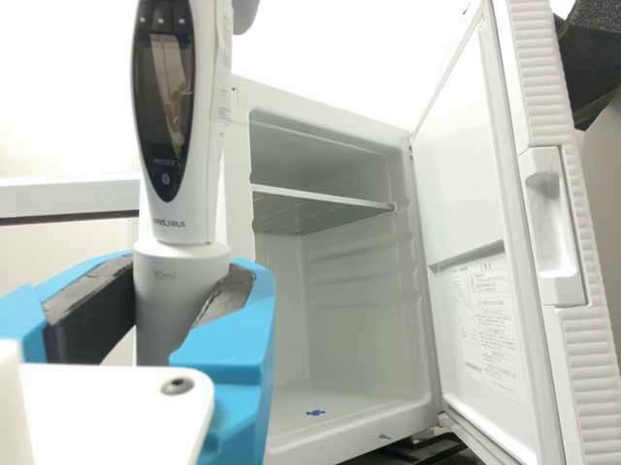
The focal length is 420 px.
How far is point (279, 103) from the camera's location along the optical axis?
0.498 m

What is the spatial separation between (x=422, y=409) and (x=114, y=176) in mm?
476

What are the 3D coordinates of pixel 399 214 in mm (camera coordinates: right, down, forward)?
(126, -26, 629)

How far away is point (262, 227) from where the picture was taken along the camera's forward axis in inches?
27.58

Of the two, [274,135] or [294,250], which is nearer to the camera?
[274,135]

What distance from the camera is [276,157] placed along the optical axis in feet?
2.026

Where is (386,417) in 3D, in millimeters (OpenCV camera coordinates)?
(88, 227, 521)

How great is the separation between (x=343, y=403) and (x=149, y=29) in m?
0.571

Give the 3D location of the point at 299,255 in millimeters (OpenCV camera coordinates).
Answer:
(-29, 44, 803)

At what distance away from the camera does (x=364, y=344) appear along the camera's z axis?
0.672 meters

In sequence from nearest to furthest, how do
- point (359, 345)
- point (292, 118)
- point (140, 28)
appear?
point (140, 28) < point (292, 118) < point (359, 345)

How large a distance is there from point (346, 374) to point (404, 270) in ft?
0.669

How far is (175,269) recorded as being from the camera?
11.1 centimetres

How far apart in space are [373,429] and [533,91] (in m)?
0.400

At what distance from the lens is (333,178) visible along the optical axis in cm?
74.1

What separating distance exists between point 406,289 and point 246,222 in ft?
0.929

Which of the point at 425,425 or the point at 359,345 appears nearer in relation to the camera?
the point at 425,425

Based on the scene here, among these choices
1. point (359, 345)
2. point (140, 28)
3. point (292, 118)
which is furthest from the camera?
point (359, 345)

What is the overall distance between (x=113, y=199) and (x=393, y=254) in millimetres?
387

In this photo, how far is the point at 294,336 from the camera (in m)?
0.765

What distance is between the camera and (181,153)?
0.108 meters

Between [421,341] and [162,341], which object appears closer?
[162,341]

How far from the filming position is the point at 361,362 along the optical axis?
0.670 meters
